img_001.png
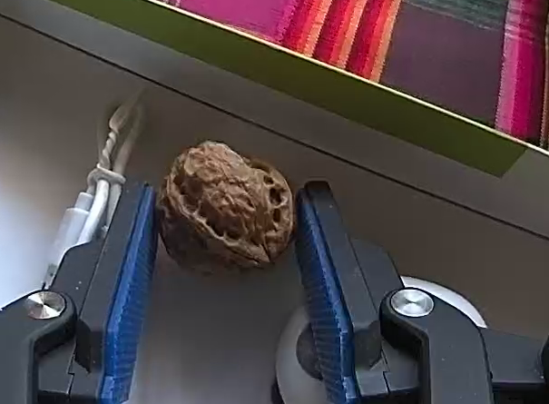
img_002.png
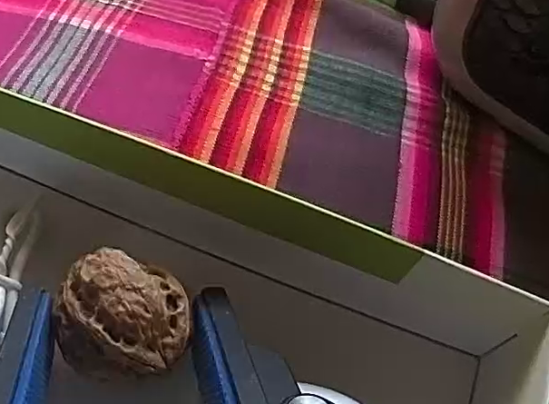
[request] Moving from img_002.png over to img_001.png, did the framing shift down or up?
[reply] down
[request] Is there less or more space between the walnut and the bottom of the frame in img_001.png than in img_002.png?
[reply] more
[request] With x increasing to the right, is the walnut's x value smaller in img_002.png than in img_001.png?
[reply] yes
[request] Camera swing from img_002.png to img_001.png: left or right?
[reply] left
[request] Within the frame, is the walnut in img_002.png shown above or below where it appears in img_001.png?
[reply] below
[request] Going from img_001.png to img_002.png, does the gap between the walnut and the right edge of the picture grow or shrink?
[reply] grow
